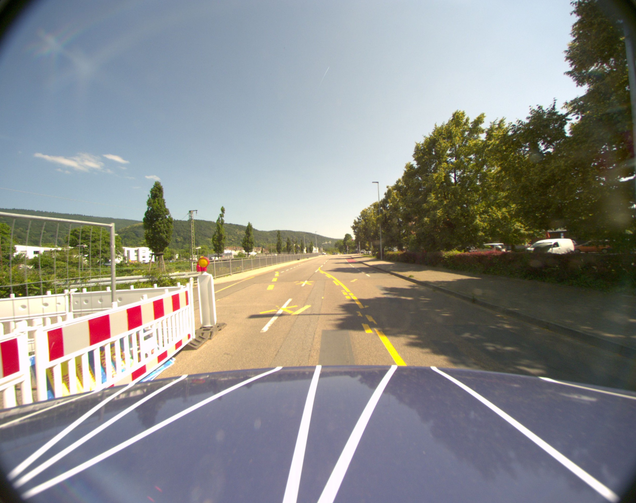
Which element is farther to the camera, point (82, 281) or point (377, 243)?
point (377, 243)

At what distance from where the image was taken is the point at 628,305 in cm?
510

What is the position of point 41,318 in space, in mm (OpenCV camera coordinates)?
(-4674, 1082, 3762)

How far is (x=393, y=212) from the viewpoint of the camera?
2866cm

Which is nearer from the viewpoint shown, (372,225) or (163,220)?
(163,220)

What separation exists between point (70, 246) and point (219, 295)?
316ft

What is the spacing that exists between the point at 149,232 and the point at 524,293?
17.1 metres

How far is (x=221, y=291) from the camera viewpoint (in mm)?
10733

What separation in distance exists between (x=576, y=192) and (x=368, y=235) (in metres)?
38.1

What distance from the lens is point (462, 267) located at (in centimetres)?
1166

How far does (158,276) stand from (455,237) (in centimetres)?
1726

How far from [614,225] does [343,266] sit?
18.9m

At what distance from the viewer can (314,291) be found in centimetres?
950

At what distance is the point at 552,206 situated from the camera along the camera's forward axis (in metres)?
6.72

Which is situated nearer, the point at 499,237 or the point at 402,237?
the point at 499,237

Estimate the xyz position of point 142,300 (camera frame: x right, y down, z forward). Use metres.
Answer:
(-3.07, 0.81, 3.88)

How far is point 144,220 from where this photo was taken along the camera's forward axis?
1286 centimetres

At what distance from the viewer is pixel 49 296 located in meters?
8.01

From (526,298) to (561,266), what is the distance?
5.64ft

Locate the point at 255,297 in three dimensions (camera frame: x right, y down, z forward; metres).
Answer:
(-2.52, 1.72, 8.79)

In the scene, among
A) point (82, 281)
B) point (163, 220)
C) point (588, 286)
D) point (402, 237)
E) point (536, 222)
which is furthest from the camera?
point (402, 237)

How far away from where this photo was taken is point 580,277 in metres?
6.23

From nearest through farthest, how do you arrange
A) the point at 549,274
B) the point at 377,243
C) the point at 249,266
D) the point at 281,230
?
the point at 549,274 < the point at 249,266 < the point at 281,230 < the point at 377,243
